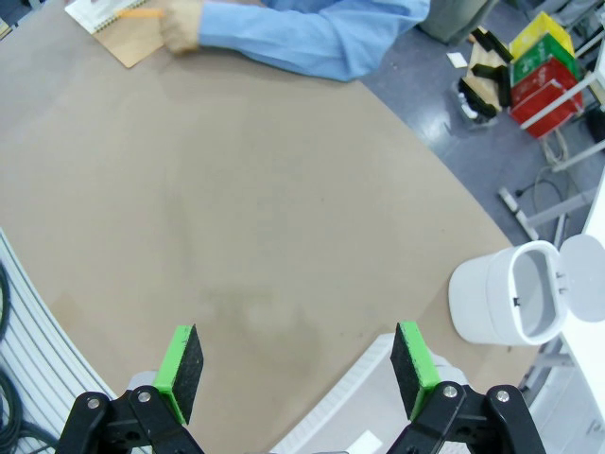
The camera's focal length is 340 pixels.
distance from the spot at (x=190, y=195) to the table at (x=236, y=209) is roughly sixty-six millimetres
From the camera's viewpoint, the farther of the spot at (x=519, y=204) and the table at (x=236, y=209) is the spot at (x=519, y=204).
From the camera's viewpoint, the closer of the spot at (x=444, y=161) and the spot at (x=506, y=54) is the spot at (x=444, y=161).
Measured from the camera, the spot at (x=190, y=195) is four hundred forty-four millimetres away.
